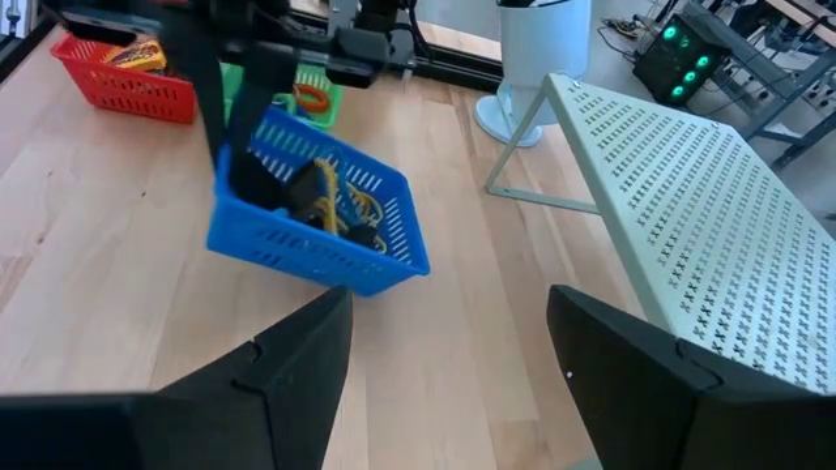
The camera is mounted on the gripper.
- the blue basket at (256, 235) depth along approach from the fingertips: 5.6 in.
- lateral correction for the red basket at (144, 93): Left.
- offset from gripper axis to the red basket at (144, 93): Left 10.4 in and up 1.5 in.
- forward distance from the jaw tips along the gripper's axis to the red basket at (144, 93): 12.4 in.
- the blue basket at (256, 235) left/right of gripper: Left.
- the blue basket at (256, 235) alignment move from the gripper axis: Left 4.2 in and down 1.4 in.
